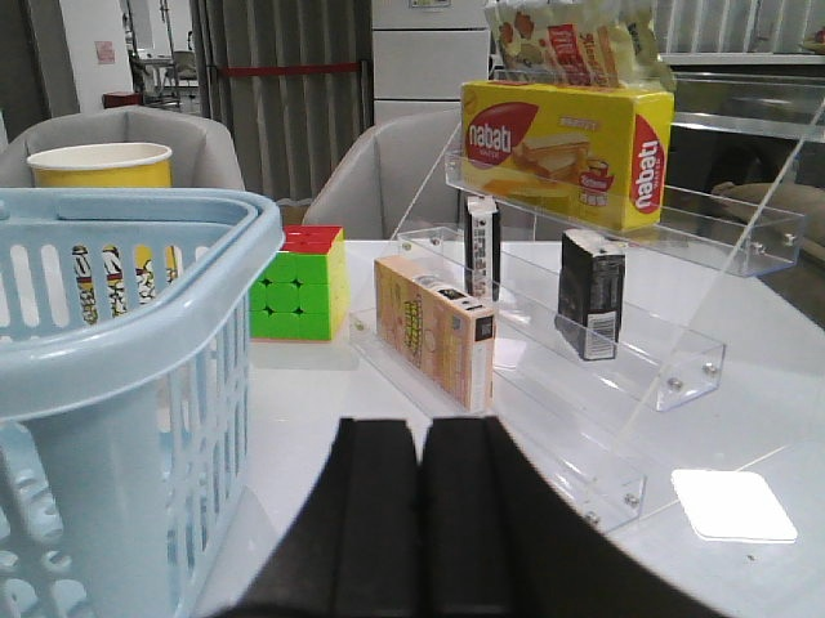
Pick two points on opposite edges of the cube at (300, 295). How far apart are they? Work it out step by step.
Physical size ~ 11.8 cm
Endpoints: (300, 225), (300, 340)
Apparent size = 340 - 225 = 115 px
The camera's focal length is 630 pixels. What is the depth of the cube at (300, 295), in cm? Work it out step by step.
Depth = focal length * physical size / apparent size = 630 * 11.8 / 115 = 64.6 cm
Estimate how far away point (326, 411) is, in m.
0.506
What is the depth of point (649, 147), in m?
0.420
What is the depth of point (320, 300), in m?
0.597
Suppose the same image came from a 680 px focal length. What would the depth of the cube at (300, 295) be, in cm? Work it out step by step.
Depth = focal length * physical size / apparent size = 680 * 11.8 / 115 = 69.8 cm
